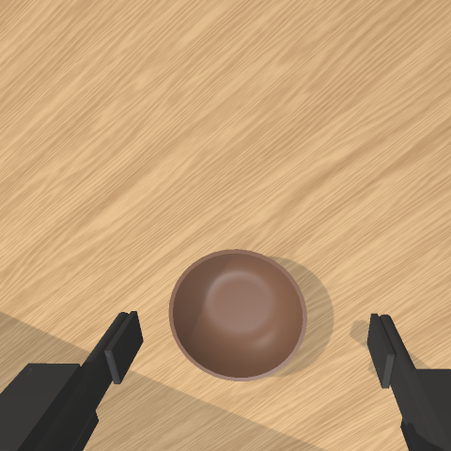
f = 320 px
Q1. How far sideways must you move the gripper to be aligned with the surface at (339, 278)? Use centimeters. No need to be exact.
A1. right 6 cm

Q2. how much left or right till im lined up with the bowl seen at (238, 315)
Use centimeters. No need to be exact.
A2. left 2 cm

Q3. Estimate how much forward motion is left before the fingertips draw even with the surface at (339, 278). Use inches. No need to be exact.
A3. 4 in

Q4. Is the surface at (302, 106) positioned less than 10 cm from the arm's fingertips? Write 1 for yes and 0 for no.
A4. 0

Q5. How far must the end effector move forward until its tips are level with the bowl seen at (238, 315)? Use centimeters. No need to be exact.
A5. 10 cm

